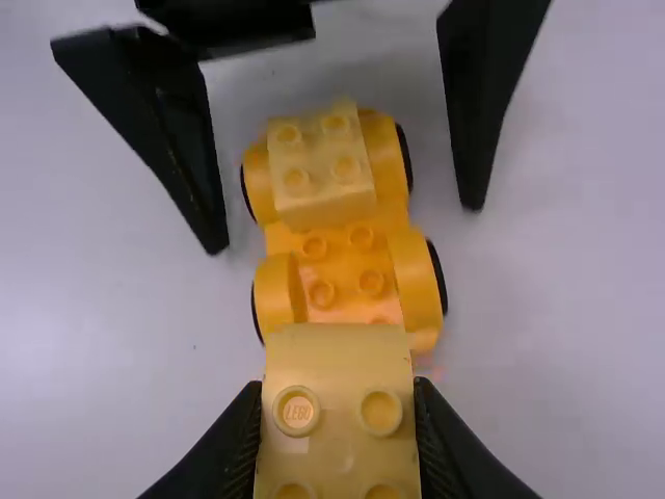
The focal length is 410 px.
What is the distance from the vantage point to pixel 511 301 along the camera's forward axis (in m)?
0.143

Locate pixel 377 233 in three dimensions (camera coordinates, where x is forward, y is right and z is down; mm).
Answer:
(136, 15, -7)

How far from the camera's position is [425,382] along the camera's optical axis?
3.47 inches

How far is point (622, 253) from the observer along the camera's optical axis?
0.467ft

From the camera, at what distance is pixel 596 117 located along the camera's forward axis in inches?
6.42

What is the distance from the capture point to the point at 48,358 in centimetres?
16.4

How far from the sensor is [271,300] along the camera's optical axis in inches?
4.85

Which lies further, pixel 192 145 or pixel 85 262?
pixel 85 262

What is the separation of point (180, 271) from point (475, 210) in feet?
0.391

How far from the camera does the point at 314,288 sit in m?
0.132

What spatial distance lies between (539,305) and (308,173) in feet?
0.300

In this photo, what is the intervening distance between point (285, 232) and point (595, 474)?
0.122m

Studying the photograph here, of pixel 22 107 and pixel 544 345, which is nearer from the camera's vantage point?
pixel 544 345

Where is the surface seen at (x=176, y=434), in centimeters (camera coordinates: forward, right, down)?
(14.5, -5.7, 6.4)

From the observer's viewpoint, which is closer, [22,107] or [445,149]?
[445,149]

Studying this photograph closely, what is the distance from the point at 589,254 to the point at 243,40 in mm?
147

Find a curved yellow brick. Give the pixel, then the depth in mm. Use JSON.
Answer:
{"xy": [337, 369], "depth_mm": 86}

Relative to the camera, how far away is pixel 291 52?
0.204m
